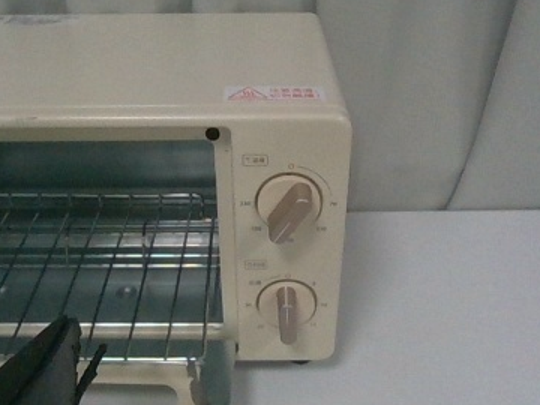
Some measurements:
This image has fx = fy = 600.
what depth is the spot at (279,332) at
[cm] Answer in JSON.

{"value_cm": 37.4}

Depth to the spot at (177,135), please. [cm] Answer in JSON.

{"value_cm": 30.7}

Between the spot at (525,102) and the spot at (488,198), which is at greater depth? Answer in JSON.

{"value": "spot at (488,198)"}

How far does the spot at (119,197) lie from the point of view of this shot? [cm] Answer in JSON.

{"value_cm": 50.5}

